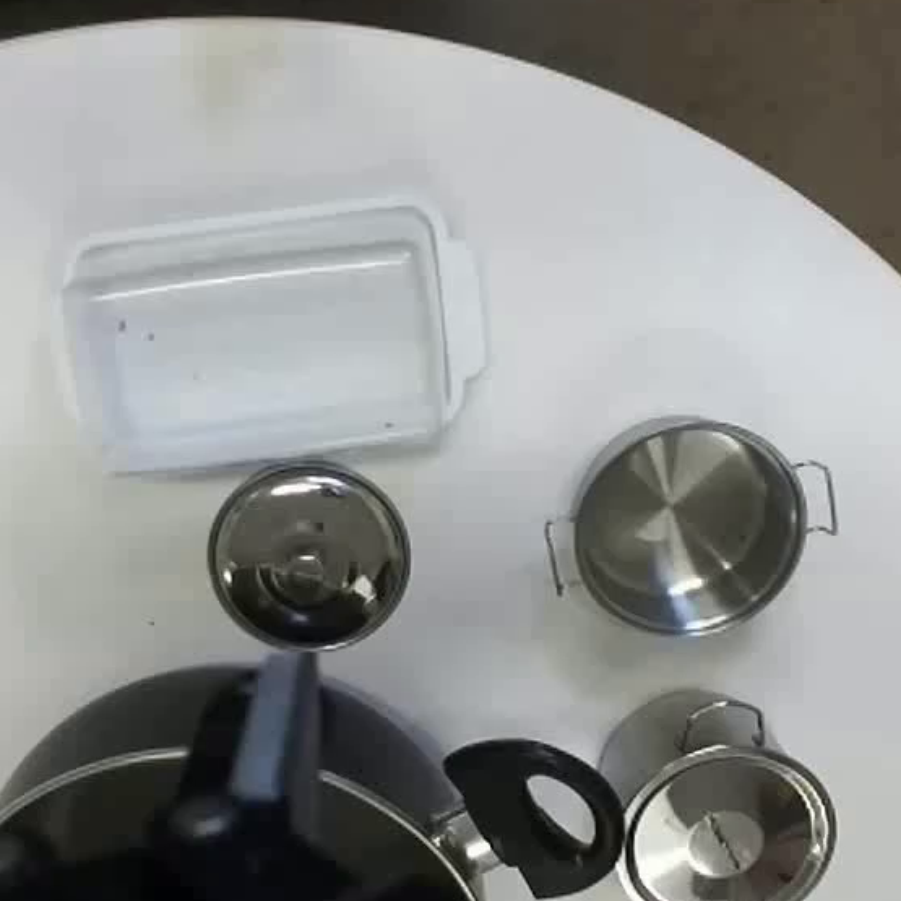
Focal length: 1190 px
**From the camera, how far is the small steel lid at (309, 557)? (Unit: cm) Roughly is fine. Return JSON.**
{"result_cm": 55}

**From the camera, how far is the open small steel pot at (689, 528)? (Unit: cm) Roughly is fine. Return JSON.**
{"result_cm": 54}

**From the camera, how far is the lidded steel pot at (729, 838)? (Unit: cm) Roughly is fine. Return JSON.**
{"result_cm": 54}

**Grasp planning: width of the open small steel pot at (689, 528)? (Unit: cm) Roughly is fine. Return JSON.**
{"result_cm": 10}

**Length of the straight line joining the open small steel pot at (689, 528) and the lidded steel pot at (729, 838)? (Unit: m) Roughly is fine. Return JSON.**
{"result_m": 0.14}

